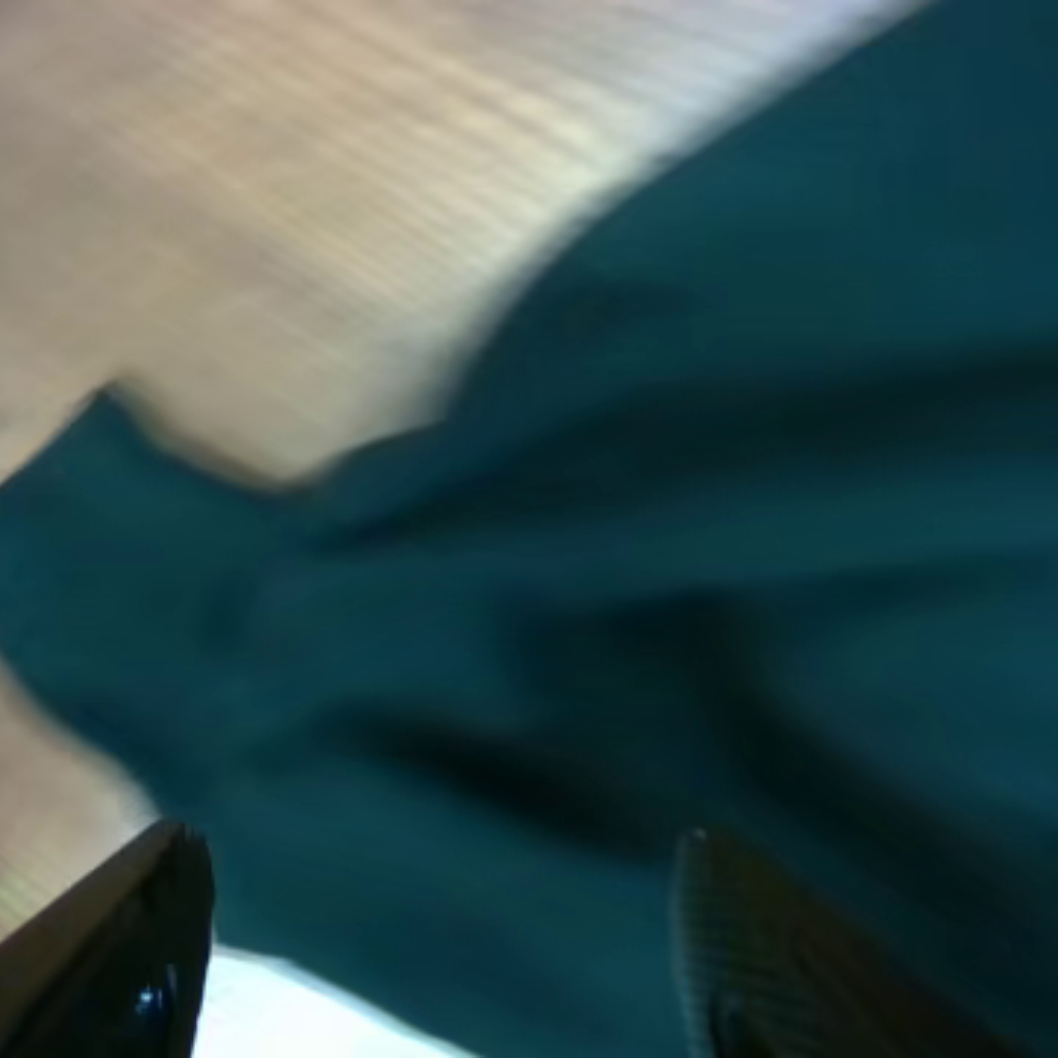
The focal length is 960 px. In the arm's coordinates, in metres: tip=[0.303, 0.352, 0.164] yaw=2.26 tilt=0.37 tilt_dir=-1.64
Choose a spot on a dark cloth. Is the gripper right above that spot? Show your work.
Dark cloth: pixel (862, 559)
Where the gripper would land: (616, 545)
Error right in the picture ≈ 0.063 m
Error up in the picture ≈ -0.001 m
Picture right, in the arm's axes = (cos(yaw), sin(yaw)) = (cos(2.26), sin(2.26)) = (-0.636, 0.772)
Picture up, in the arm's axes = (-sin(yaw), cos(yaw)) = (-0.772, -0.636)
Move = error right · picture right + error up · picture up = 0.063 · (-0.636, 0.772) + (-0.001) · (-0.772, -0.636) = (-0.039, 0.049) m
Goal = tip + move = (0.303, 0.352) + (-0.039, 0.049) = (0.264, 0.401) m
Distance to move = √((-0.039)² + 0.049²) = 0.063 m
Lined up (within 0.02 m)? 0.063 ≥ 0.02, so no
